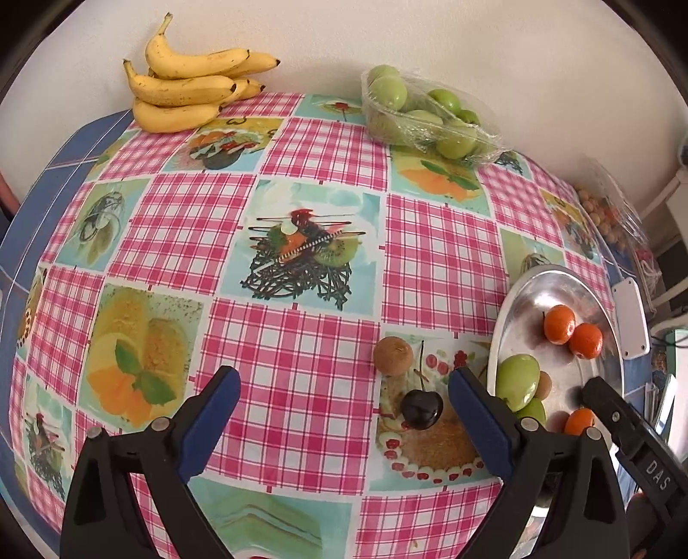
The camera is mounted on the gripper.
Hey, how would you shift the dark cherry at (421, 409) so it ends up where the brown round fruit at (392, 356) is? Use the camera's left/right, up/down and forward/back. Answer in centimetres. Count right and up and forward as positive.
-1.9, 3.4, 0.7
In terms of width, is the brown round fruit at (392, 356) larger than 5.8 cm?
No
